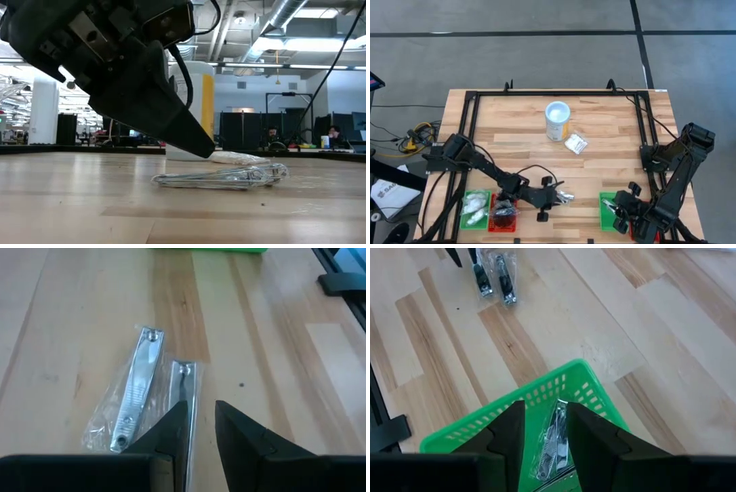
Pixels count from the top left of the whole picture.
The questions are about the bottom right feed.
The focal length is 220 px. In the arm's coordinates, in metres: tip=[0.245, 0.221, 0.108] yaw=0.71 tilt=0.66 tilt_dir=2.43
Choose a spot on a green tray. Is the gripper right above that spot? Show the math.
Green tray: pixel (536, 419)
Where the gripper would land: (549, 422)
Error right in the image ≈ -0.013 m
Error up in the image ≈ 0.005 m
Image right, in the arm's axes = (cos(yaw), sin(yaw)) = (cos(0.71), sin(0.71)) = (0.758, 0.652)
Image up, in the arm's axes = (-sin(yaw), cos(yaw)) = (-0.652, 0.758)
Move = error right × image right + error up × image up = -0.013 × (0.758, 0.652) + 0.005 × (-0.652, 0.758) = (-0.013, -0.005) m
New position = tip + move = (0.245, 0.221) + (-0.013, -0.005) = (0.232, 0.216) m
Distance to move = √((-0.013)² + (-0.005)²) = 0.014 m
Lined up (within 0.02 m)? 0.014 < 0.02, so yes
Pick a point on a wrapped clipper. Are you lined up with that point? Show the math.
Wrapped clipper: pixel (555, 434)
Where the gripper would land: (549, 422)
Error right in the image ≈ 0.006 m
Error up in the image ≈ -0.012 m
Image right, in the arm's axes = (cos(yaw), sin(yaw)) = (cos(0.71), sin(0.71)) = (0.758, 0.652)
Image up, in the arm's axes = (-sin(yaw), cos(yaw)) = (-0.652, 0.758)
Move = error right × image right + error up × image up = 0.006 × (0.758, 0.652) + (-0.012) × (-0.652, 0.758) = (0.012, -0.005) m
New position = tip + move = (0.245, 0.221) + (0.012, -0.005) = (0.257, 0.216) m
Distance to move = √(0.012² + (-0.005)²) = 0.013 m
Lined up (within 0.02 m)? 0.013 < 0.02, so yes
